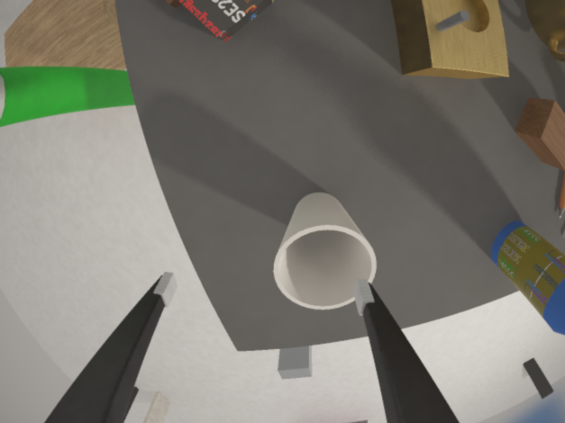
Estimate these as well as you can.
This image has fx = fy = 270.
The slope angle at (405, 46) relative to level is 90 deg.
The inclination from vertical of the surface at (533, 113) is 0 deg.
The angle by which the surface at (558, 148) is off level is 0 deg.
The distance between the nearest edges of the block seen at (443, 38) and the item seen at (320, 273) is 4.7 in.
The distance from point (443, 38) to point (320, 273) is 7.8 in.
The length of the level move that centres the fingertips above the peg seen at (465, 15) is 7.3 in.
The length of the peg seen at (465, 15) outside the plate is 1.3 in.
